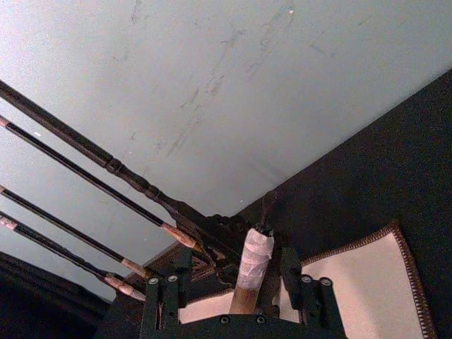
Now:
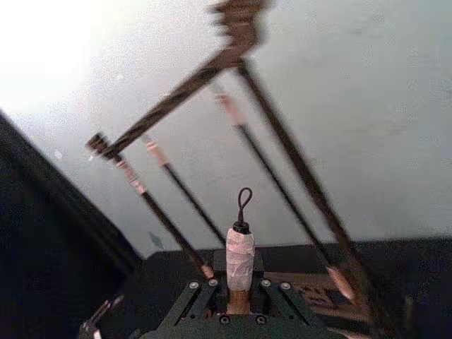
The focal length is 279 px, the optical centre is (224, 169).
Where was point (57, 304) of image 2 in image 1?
out of view
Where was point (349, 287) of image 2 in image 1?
[186, 237]
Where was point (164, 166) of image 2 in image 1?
[3, 194]
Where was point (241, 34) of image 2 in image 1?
out of view
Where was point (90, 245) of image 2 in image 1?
[52, 311]
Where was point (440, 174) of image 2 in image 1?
[265, 113]
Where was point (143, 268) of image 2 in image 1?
[110, 311]
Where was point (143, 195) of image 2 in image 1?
[15, 231]
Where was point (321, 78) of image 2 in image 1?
[133, 68]
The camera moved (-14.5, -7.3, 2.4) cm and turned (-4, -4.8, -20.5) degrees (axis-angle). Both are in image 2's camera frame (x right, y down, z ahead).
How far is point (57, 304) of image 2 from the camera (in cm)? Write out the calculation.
Match in image 1: out of view, so can't triangulate
Estimated depth ≈ 86.9 cm
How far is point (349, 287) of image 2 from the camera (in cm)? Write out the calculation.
Match in image 1: (186, 237)
Lens distortion: small
Corrected for the turn = (186, 237) rotated by (4, 4.8, 20.5) degrees = (192, 203)
Disparity in x = 192 - 349 = -157 px
Pixels from centre = 192 - 224 = -32 px
Depth = (focal length × move right - pixels from centre × move ahead) / disparity = (279 × (-14.5) - (-32) × 2.4) / (-157) = (-4045.5 - (-76.8)) / (-157) = -3968.7 / (-157) = 25.3 cm
